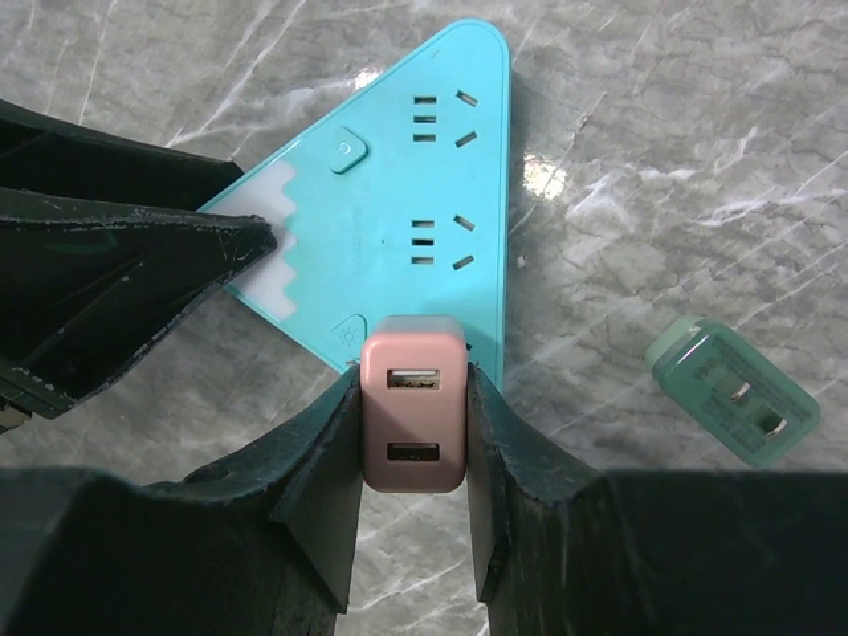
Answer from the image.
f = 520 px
To get the plug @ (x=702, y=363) out of the picture by the shortest sideways route, do I slide it left or right?
[1] left
[2] right
[2]
A card covers exactly one half of the image, left or right. Which half must it be if the plug is hidden?
[1] left
[2] right
[2]
If this picture were rotated 90 degrees clockwise, which of the plug or the teal triangular power strip would be further left?
[1] the plug
[2] the teal triangular power strip
[1]
